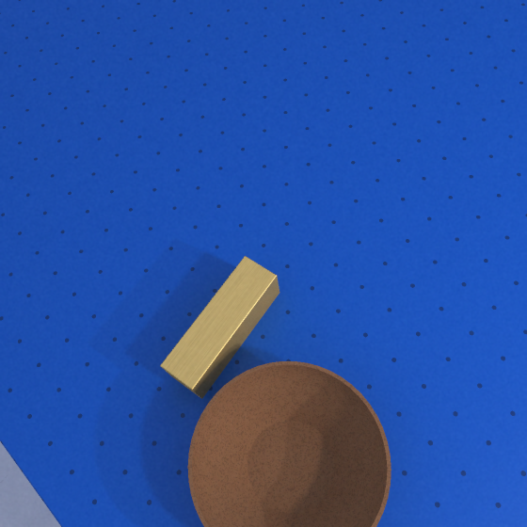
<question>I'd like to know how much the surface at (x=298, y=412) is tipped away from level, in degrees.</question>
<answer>about 42°</answer>
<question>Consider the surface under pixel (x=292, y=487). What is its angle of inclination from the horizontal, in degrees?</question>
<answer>about 0°</answer>
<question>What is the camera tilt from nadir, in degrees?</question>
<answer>about 25°</answer>
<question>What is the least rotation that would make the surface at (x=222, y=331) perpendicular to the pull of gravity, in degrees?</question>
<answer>about 0°</answer>
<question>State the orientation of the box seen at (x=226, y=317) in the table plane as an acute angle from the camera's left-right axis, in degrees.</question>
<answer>about 55°</answer>
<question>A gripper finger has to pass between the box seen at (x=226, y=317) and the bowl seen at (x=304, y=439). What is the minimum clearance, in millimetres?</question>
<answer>about 25 mm</answer>
